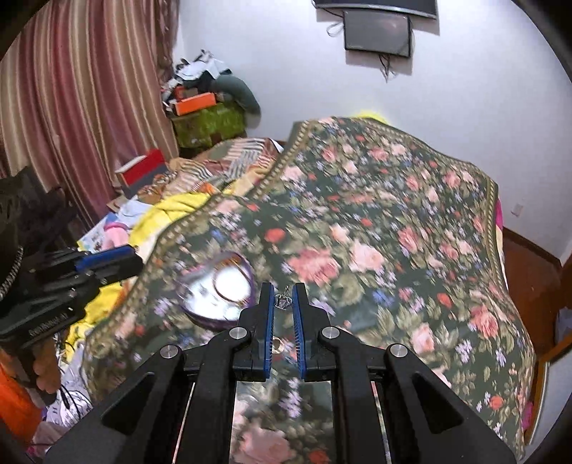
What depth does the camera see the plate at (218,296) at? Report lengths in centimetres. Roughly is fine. It's roughly 26 centimetres from the lens.
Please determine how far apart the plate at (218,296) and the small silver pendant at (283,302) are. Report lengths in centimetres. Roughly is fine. That's roughly 8 centimetres.
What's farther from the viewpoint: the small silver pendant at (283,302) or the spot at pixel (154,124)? The spot at pixel (154,124) lies farther out.
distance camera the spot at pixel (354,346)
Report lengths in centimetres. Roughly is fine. Around 7 centimetres.
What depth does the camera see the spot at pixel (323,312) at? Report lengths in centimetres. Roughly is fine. I'd estimate 9 centimetres.
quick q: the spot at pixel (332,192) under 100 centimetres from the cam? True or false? True.
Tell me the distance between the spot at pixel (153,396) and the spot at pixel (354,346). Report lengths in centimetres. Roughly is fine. ~7 centimetres
